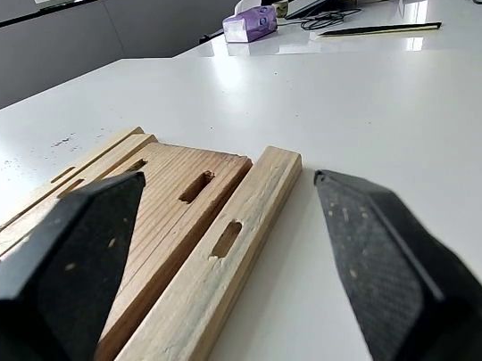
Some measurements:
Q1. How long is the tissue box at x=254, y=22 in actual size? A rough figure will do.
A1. About 0.14 metres.

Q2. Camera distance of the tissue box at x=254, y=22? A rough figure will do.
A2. About 0.70 metres.

